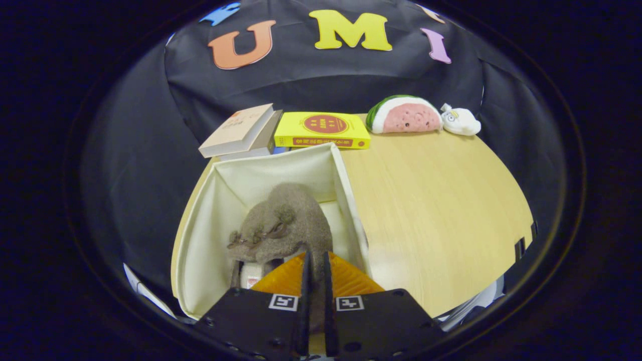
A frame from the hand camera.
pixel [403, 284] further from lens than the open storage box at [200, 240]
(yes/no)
Yes.
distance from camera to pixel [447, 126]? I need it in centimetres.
Its depth is about 47.7 centimetres.
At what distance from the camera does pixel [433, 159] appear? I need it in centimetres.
Its depth is about 40.8 centimetres.
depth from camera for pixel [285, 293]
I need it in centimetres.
It's 7.2 centimetres away.
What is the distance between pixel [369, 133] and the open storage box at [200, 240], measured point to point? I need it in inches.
My estimate is 22.2 inches.
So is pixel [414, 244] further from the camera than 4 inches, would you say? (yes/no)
Yes.
